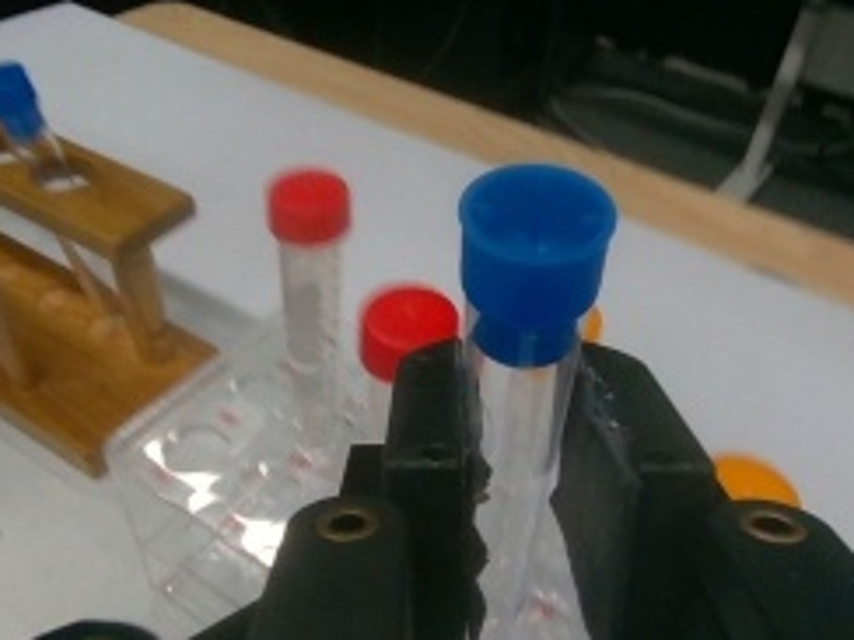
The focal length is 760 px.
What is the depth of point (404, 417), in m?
0.085
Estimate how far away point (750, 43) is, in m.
1.996
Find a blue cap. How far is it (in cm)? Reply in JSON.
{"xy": [537, 208], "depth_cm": 6.5}
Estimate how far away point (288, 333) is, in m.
0.217
